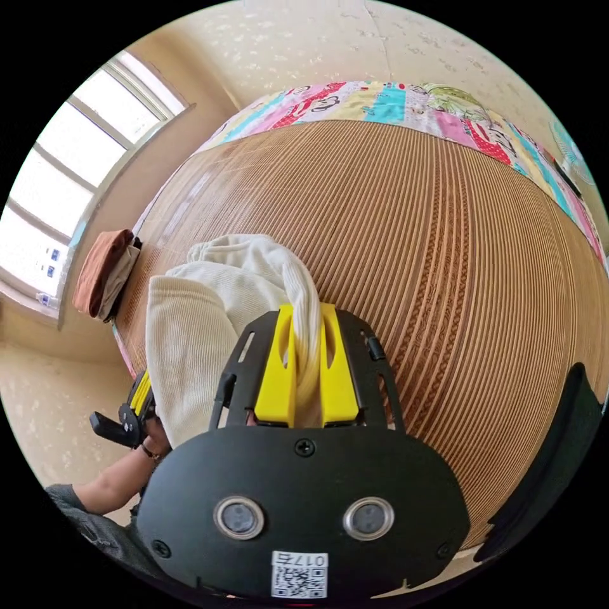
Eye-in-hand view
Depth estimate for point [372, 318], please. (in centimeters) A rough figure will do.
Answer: Its depth is about 13 centimeters.
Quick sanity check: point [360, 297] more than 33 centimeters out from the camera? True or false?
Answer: false
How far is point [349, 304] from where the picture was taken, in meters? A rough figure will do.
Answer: Maybe 0.14 meters.
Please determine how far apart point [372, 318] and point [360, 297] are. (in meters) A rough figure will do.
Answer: approx 0.02 meters
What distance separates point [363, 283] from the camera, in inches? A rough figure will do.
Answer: Around 6 inches.
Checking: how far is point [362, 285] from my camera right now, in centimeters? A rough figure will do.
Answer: Point [362, 285] sits about 14 centimeters away.
